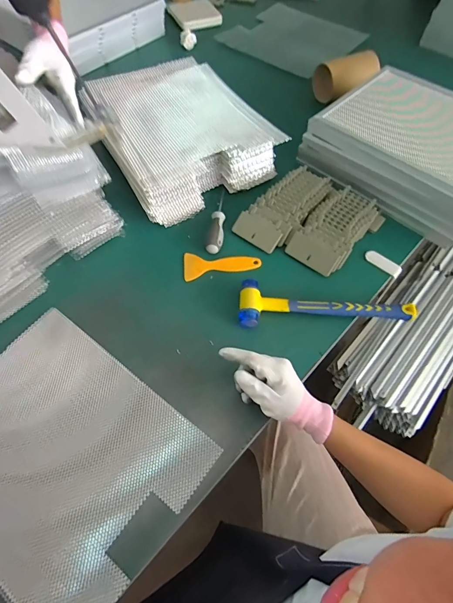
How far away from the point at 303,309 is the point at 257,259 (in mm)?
123

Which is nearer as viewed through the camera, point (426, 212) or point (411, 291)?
point (426, 212)

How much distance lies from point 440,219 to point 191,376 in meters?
0.482

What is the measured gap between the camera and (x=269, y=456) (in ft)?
1.991

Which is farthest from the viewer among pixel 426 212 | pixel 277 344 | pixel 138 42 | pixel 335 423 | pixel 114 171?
pixel 138 42

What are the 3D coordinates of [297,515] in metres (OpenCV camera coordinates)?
(0.111, 0.333, 0.532)

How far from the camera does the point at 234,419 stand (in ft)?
1.482

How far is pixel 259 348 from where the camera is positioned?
1.690 ft

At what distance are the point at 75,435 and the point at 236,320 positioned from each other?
29.2 centimetres

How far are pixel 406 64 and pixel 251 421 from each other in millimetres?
1333

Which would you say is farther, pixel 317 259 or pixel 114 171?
pixel 114 171

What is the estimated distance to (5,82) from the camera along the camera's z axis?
237mm

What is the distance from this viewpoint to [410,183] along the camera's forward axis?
22.44 inches

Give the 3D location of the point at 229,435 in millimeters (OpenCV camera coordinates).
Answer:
(4, 173, 443)

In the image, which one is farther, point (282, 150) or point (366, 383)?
point (282, 150)

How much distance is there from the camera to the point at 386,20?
1.259m

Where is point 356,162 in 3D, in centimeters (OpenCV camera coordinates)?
(23.5, -25.0, 61.8)

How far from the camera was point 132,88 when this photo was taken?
727 mm

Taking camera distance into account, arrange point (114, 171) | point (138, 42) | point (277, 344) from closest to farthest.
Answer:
point (277, 344) → point (114, 171) → point (138, 42)

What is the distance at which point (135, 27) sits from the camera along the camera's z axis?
3.004ft

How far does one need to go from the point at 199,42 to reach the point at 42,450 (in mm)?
1073

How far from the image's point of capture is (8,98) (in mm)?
245
